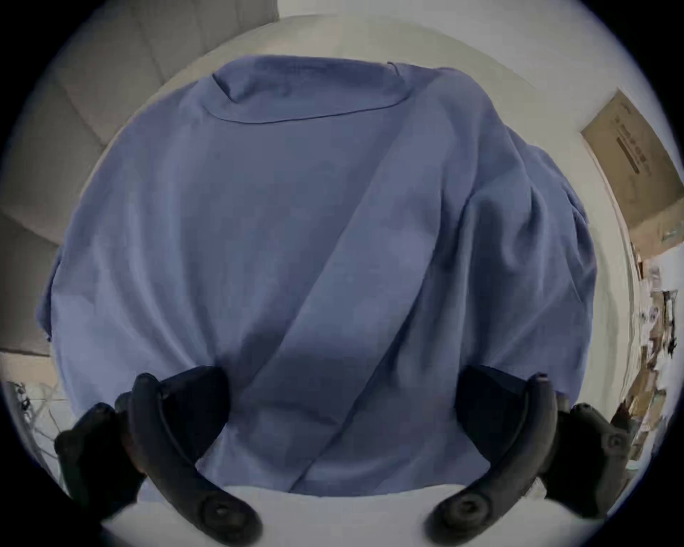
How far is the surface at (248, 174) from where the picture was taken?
approximately 85mm
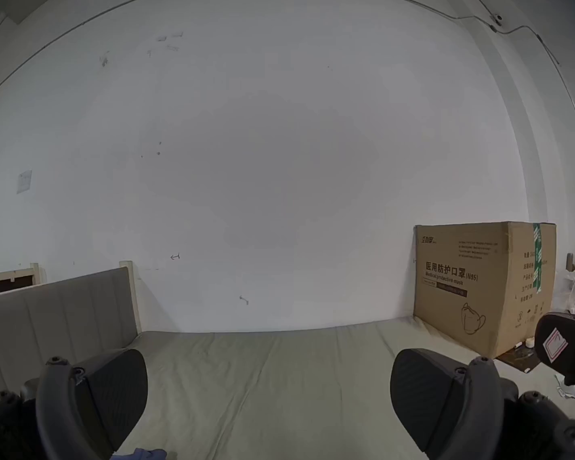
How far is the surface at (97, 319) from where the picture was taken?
approximately 641mm
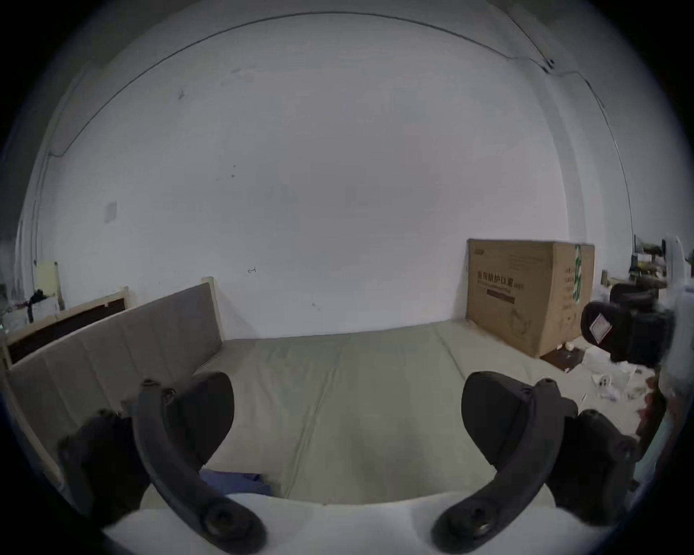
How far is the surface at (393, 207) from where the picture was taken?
approximately 1035mm
